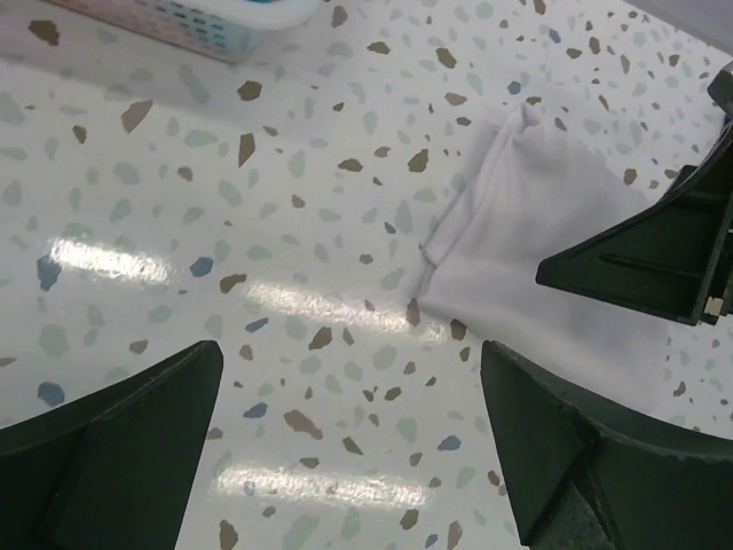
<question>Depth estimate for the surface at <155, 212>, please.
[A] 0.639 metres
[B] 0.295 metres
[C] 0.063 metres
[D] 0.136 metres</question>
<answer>B</answer>
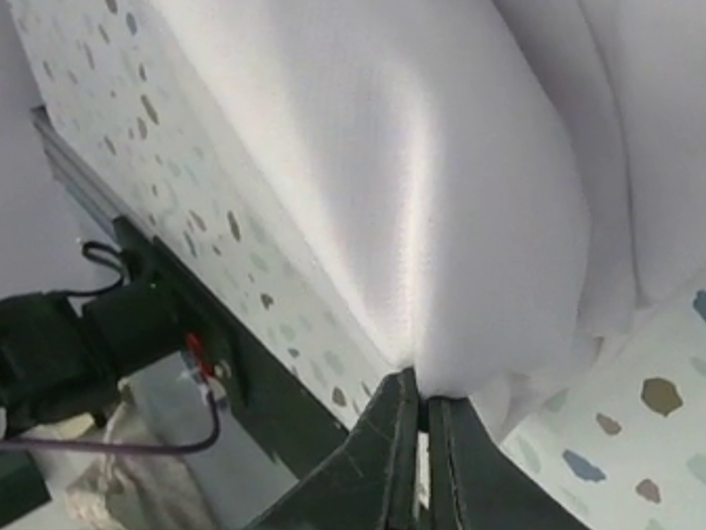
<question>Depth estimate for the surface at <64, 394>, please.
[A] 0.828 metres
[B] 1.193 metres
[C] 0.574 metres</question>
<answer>C</answer>
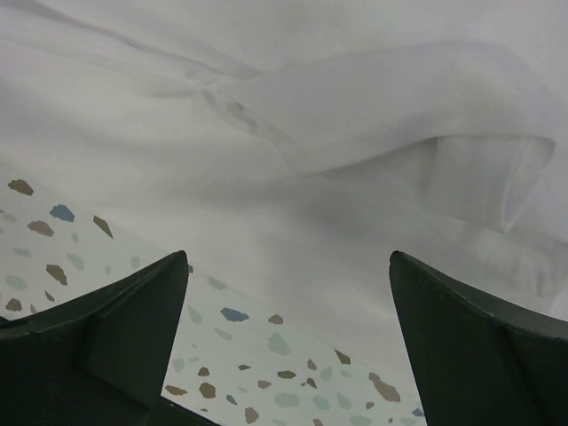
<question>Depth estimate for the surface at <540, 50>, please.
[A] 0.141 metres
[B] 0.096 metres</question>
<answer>A</answer>
